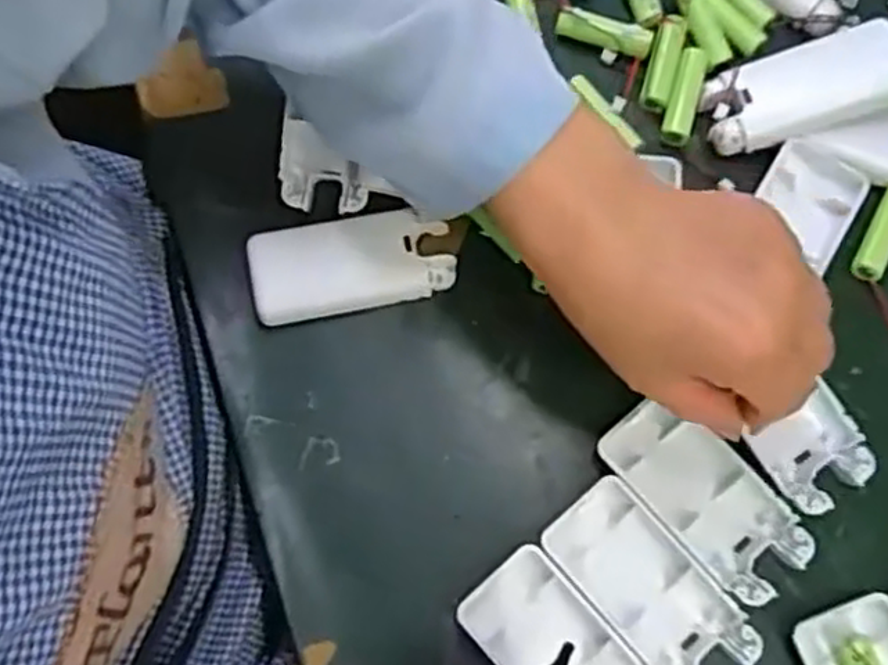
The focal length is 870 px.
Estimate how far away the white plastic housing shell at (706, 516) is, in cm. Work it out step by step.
Opposite edges: (614, 425), (774, 595)
Physical span ~ 10.3 cm
Apparent span = sqrt((774 - 614)**2 + (595 - 425)**2) = 233 px
Distance from the camera = focal length * physical span / apparent span = 870 * 10.3 / 233 = 38.5 cm
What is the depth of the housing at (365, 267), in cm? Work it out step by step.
Opposite edges: (249, 279), (460, 241)
Physical span ~ 10.2 cm
Apparent span = sqrt((460 - 249)**2 + (279 - 241)**2) = 214 px
Distance from the camera = focal length * physical span / apparent span = 870 * 10.2 / 214 = 41.5 cm
